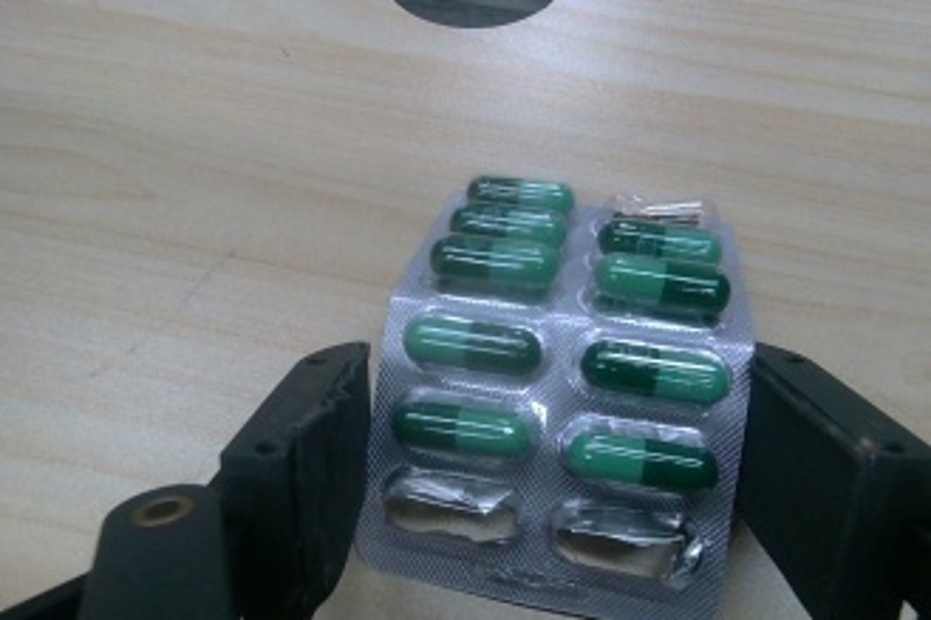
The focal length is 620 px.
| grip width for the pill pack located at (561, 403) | 5.0 centimeters |
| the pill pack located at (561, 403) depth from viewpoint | 8.4 centimeters |
